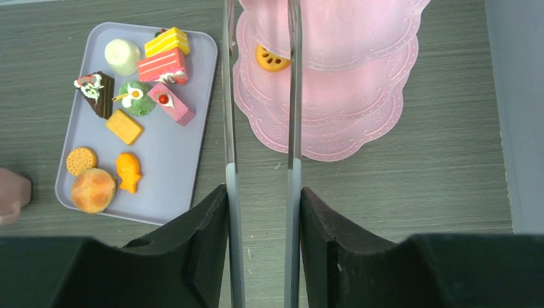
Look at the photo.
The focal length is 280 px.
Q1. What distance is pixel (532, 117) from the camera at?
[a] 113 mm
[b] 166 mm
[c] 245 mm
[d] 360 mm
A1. [d] 360 mm

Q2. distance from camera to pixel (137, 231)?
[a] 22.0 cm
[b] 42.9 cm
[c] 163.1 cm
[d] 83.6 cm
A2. [b] 42.9 cm

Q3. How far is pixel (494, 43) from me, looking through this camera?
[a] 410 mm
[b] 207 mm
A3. [a] 410 mm

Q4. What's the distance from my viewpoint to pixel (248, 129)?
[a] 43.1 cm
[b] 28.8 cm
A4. [a] 43.1 cm

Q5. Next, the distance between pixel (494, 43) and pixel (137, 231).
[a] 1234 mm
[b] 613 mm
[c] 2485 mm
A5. [b] 613 mm

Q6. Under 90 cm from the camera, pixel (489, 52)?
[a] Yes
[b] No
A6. [a] Yes

